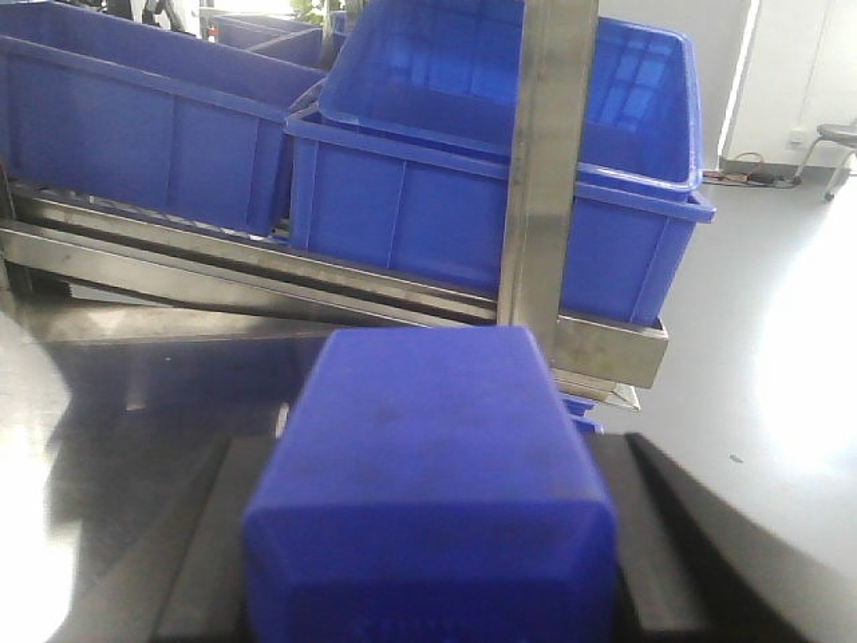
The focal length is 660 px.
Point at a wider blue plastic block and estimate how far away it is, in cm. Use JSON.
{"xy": [430, 508], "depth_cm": 7.3}
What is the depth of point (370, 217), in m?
0.752
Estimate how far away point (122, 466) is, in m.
0.486
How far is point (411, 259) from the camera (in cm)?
76.5
